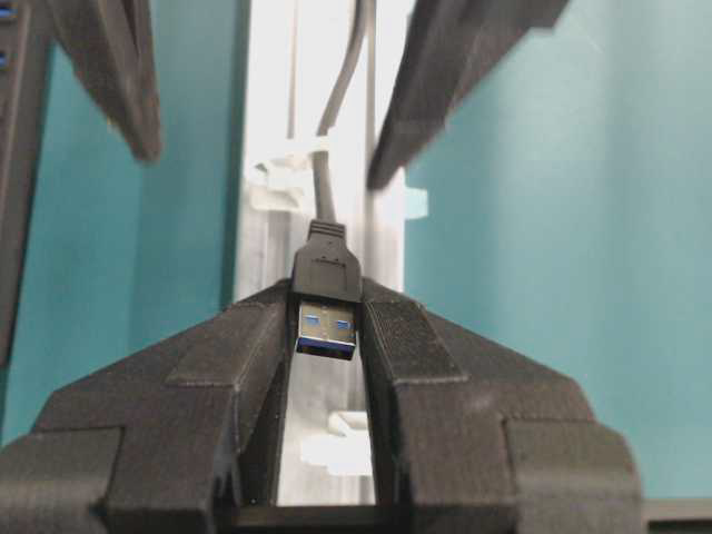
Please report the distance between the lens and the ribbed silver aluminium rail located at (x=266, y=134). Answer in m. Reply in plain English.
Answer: Measured from the camera, the ribbed silver aluminium rail located at (x=266, y=134) is 0.273 m away.
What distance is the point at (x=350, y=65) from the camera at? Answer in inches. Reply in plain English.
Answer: Seen from the camera, the point at (x=350, y=65) lies at a depth of 11.0 in.
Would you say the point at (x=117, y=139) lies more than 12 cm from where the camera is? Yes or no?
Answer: yes
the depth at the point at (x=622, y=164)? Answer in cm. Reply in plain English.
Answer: Looking through the camera, the point at (x=622, y=164) is about 28.8 cm away.
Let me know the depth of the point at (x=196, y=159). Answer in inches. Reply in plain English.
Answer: From where the picture was taken, the point at (x=196, y=159) is about 11.2 in away.
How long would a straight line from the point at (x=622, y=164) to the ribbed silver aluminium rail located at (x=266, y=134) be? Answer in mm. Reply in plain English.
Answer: The Euclidean distance from the point at (x=622, y=164) to the ribbed silver aluminium rail located at (x=266, y=134) measures 144 mm.
